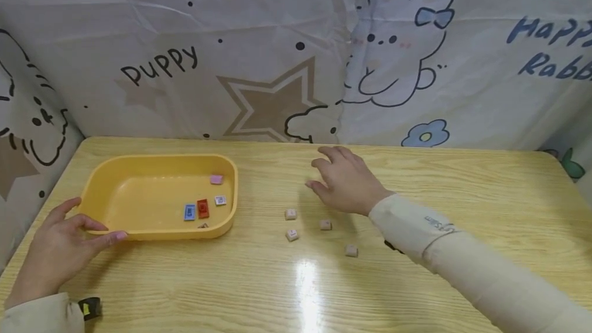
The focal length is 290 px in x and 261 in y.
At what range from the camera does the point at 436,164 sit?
0.617 m

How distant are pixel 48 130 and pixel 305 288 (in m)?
0.552

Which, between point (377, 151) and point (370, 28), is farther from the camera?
point (377, 151)

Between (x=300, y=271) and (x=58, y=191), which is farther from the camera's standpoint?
(x=58, y=191)

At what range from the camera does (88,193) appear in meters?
0.490

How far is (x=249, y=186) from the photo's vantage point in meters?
0.547

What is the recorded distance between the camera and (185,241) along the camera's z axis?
1.527 ft

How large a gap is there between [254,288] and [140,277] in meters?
0.177

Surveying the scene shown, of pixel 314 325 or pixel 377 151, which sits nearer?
pixel 314 325

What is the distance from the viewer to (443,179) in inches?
23.31

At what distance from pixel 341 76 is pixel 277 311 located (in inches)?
16.67

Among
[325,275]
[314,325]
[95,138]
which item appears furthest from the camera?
[95,138]

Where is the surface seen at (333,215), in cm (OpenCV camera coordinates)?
(6.5, 9.8, 51.8)

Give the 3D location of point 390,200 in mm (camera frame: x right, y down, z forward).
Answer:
(112, 46, 353)

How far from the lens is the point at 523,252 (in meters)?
0.506

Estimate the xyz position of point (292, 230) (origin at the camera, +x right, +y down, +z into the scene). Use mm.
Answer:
(-6, 118, 477)

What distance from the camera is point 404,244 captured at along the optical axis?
0.336 meters

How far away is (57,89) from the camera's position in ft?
1.667

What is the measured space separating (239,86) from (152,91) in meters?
0.160

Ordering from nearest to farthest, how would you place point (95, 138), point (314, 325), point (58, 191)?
point (314, 325), point (58, 191), point (95, 138)

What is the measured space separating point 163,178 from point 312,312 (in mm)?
360

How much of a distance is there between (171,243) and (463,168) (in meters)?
0.581

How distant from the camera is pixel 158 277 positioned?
424mm
